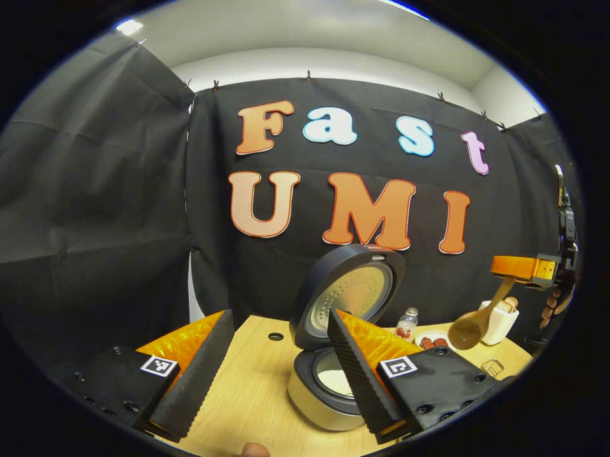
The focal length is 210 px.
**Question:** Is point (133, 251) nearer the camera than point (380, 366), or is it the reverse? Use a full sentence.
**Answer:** Between point (133, 251) and point (380, 366), the one closer to the camera is point (380, 366).

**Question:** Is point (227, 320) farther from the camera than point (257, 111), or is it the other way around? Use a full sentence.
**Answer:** Of point (227, 320) and point (257, 111), the more remote from the camera is point (257, 111).

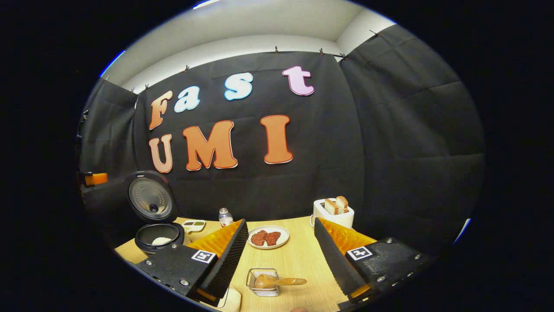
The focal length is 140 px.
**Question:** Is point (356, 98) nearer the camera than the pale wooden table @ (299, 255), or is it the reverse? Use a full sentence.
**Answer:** Between point (356, 98) and the pale wooden table @ (299, 255), the one closer to the camera is the pale wooden table @ (299, 255).

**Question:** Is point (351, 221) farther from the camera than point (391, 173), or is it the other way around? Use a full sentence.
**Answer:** Of point (351, 221) and point (391, 173), the more remote from the camera is point (391, 173).

